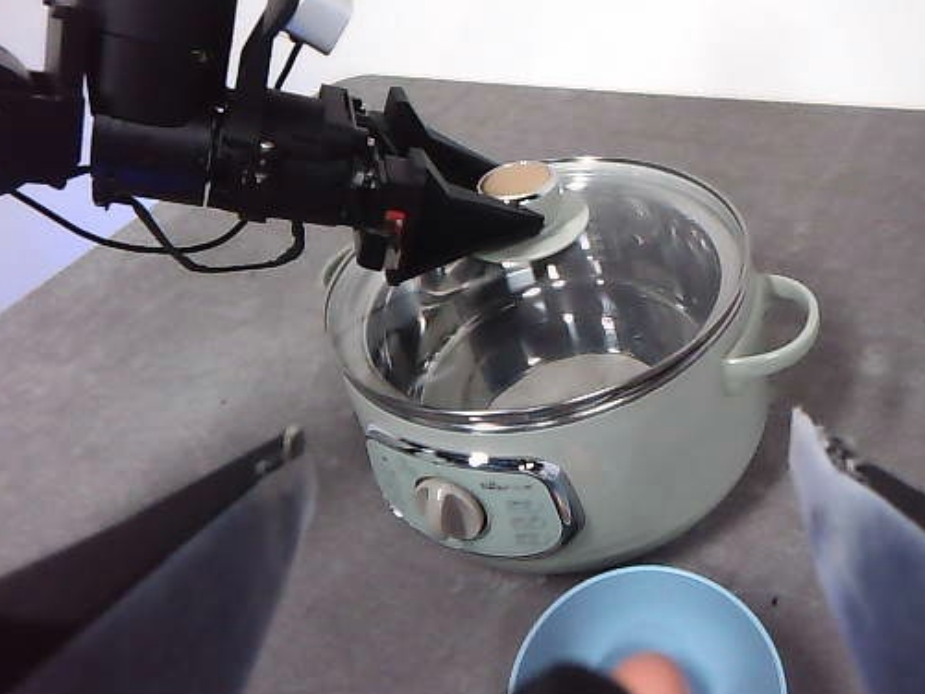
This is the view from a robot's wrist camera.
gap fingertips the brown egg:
28 centimeters
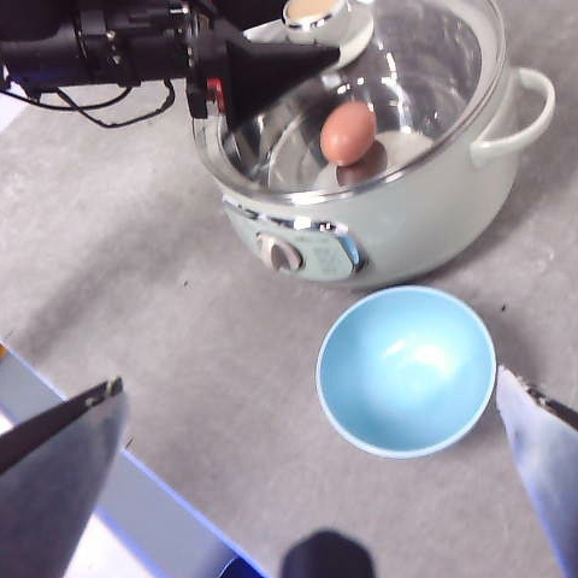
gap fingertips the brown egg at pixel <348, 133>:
35 centimeters
